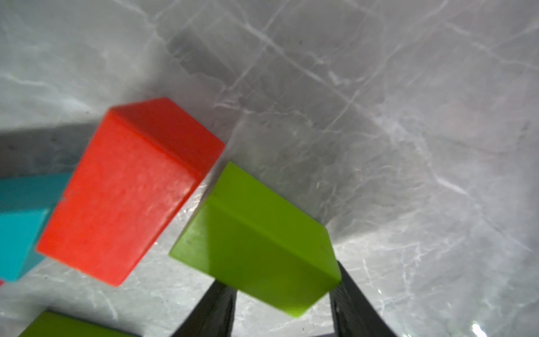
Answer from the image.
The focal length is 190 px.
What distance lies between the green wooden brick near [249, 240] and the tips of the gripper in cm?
4.0 cm.
